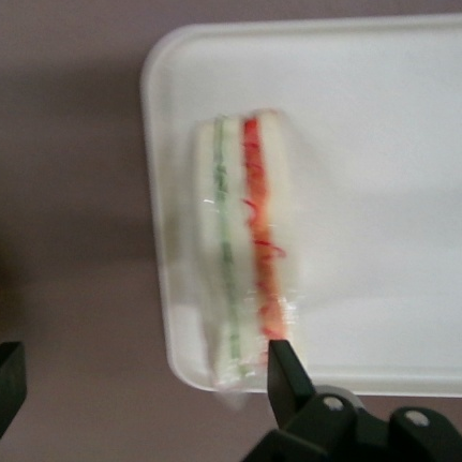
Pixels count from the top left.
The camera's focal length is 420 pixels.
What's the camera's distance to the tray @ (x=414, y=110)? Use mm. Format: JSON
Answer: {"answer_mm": 243}
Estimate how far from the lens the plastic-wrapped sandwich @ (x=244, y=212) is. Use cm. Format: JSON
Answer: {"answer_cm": 22.7}
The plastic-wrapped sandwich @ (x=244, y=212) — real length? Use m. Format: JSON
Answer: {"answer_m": 0.153}
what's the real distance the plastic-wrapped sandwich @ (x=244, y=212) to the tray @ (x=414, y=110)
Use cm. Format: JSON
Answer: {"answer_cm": 11.9}
